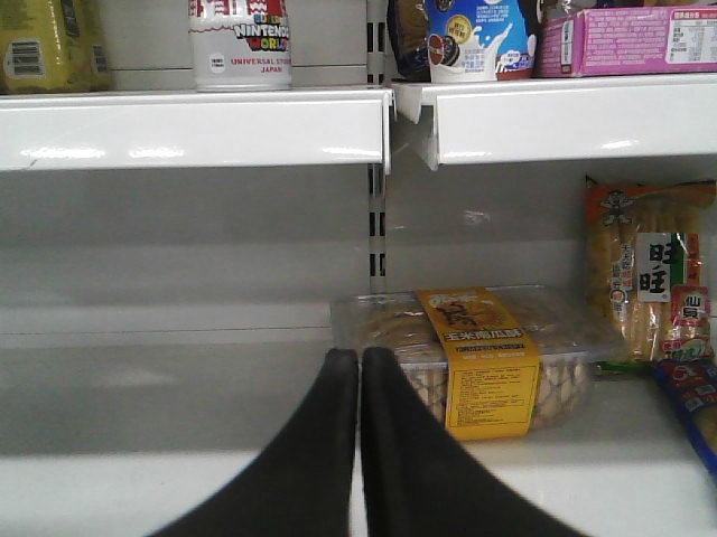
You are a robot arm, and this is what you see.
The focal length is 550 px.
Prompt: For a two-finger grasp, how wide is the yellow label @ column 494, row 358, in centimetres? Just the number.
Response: 7.2

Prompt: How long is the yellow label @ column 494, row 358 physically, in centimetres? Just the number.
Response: 14.5

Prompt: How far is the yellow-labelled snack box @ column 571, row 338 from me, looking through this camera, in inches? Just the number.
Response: 18.2

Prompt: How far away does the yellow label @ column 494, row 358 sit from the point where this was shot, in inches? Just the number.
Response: 16.9

